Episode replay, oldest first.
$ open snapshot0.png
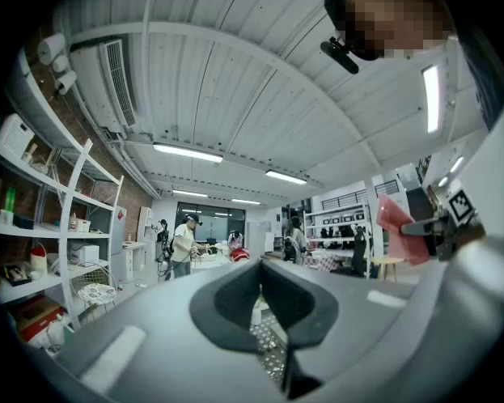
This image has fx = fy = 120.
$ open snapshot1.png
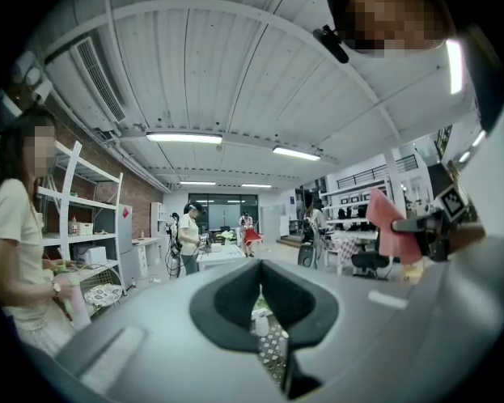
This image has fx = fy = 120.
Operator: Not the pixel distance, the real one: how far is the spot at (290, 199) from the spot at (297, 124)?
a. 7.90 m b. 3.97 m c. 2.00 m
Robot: b. 3.97 m
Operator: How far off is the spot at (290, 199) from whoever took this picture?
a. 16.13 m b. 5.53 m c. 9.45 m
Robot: b. 5.53 m
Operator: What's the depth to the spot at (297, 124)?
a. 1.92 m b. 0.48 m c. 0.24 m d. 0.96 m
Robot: a. 1.92 m
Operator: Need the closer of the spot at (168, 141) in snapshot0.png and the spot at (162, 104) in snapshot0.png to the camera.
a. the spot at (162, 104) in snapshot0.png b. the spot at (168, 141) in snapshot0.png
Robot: a. the spot at (162, 104) in snapshot0.png
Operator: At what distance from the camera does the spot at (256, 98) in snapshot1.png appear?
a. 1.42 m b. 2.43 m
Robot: a. 1.42 m
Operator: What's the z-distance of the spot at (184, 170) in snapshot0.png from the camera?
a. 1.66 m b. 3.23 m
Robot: b. 3.23 m
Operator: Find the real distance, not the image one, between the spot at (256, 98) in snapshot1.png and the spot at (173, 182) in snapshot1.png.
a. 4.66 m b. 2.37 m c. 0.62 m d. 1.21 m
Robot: a. 4.66 m
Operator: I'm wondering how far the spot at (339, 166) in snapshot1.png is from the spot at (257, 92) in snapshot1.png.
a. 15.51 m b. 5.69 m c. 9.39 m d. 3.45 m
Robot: d. 3.45 m
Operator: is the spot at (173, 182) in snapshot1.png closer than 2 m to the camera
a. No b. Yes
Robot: a. No
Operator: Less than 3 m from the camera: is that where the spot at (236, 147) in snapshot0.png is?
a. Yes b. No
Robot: a. Yes
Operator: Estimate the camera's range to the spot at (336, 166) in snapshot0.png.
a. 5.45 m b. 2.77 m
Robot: b. 2.77 m
